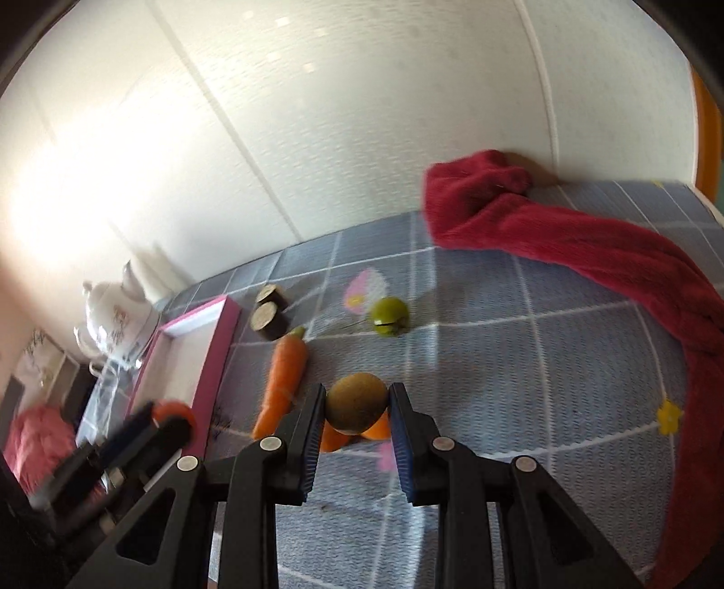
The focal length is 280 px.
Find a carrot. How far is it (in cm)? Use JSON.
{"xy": [290, 354], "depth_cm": 23.4}
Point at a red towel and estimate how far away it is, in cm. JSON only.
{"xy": [476, 207], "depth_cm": 22.9}
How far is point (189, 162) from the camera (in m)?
0.32
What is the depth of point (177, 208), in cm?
38.0
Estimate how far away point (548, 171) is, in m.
0.26
